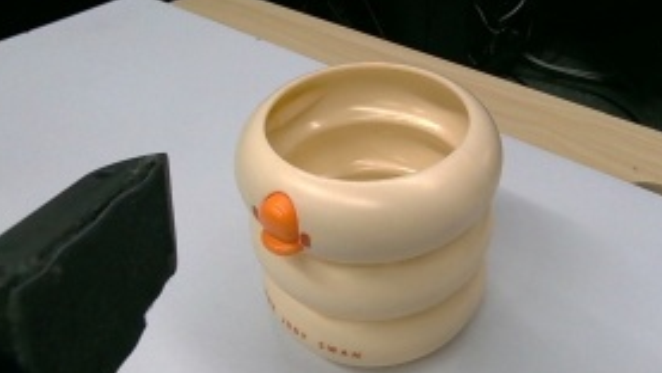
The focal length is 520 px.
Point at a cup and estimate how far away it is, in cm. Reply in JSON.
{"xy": [371, 204], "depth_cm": 16.7}
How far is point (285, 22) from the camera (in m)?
0.549
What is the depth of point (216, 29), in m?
0.491
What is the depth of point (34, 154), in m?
0.348
